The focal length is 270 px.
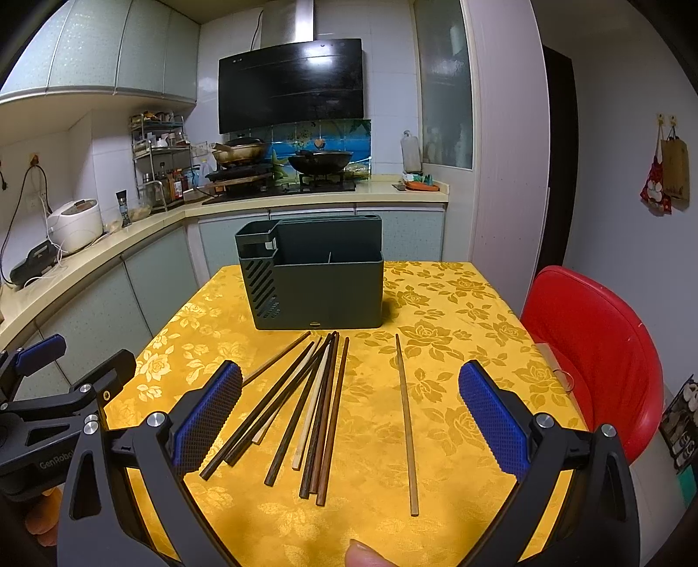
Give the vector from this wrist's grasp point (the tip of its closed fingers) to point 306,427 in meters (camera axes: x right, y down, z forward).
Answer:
(-0.046, 0.111, 0.130)

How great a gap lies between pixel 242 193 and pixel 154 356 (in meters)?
1.044

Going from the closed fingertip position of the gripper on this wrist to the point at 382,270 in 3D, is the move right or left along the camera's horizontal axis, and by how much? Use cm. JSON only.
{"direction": "right", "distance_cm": 4.7}

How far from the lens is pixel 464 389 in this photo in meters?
0.103

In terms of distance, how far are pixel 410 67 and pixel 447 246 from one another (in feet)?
3.785

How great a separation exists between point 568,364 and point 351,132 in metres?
1.544

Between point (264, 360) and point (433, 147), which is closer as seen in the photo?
point (264, 360)

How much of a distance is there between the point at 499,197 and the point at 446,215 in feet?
1.030

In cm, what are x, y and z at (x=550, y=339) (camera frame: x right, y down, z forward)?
(65.3, 16.2, 67.7)

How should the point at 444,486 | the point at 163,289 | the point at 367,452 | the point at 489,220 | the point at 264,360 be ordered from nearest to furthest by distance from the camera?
the point at 444,486, the point at 367,452, the point at 264,360, the point at 489,220, the point at 163,289

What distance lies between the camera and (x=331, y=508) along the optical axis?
0.589 feet

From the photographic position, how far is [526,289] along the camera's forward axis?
3.012 feet

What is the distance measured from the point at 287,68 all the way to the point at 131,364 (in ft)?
5.260

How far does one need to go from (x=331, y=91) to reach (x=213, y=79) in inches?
32.45

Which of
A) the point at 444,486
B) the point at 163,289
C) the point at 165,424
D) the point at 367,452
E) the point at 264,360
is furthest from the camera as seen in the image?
the point at 163,289

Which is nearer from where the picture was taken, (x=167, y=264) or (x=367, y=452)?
(x=367, y=452)

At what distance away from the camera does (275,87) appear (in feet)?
3.723

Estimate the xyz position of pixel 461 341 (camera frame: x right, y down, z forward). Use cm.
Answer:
(17.3, 8.0, 38.1)

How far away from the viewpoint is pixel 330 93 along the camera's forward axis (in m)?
1.168

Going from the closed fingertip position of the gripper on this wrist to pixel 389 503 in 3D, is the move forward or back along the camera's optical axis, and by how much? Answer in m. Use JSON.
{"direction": "forward", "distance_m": 0.053}

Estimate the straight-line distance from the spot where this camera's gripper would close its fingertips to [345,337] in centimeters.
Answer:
28.0

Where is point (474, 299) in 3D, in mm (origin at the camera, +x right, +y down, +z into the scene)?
(248, 20, 487)

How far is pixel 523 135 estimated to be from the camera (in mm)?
651

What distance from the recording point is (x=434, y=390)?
0.304m

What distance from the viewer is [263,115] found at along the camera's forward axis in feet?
3.997

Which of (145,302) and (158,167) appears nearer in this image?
(145,302)

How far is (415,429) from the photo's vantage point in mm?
256
